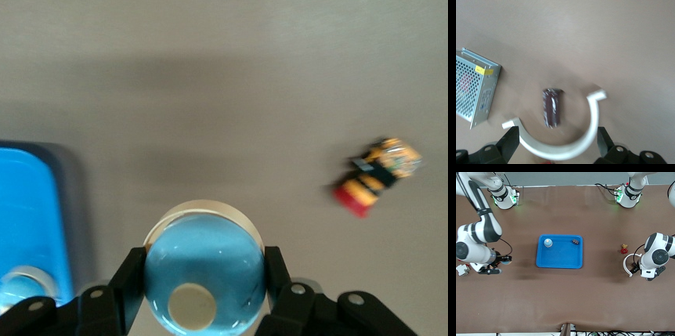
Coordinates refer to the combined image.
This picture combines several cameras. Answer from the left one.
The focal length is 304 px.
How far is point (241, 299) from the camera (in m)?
0.13
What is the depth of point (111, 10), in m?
0.27
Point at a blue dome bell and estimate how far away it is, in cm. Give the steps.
Pixel: (203, 270)
Endpoints: (144, 268), (265, 266)
Apparent span = sqrt((265 - 144)**2 + (268 - 266)**2) = 121 px
Physical span ~ 5.4 cm
Distance from the camera = focal length * physical span / apparent span = 304 * 5.4 / 121 = 13.6 cm
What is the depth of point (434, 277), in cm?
33.3
